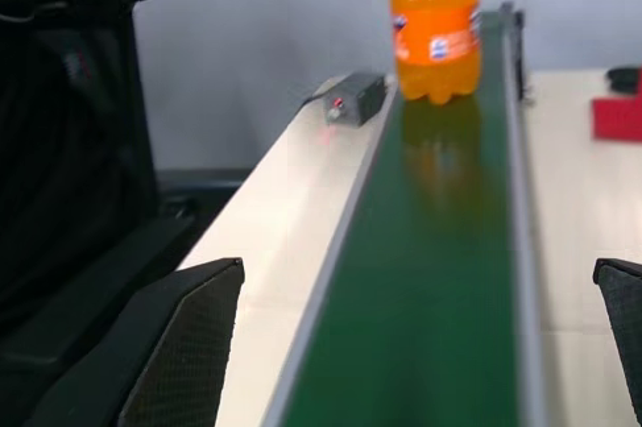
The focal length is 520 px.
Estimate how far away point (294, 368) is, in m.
0.193
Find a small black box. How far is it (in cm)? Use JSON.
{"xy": [355, 96], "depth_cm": 51.2}
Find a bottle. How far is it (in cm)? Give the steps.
Location: (434, 11)
Opposite edges: (392, 9), (476, 6)
Span in pixels = sqrt((476 - 392)^2 + (9 - 6)^2) = 84 px
True span: about 6.0 cm
Distance = focal length * true span / span in pixels = 520 * 6.0 / 84 = 37.1 cm
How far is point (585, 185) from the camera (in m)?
0.396
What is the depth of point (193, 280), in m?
0.083
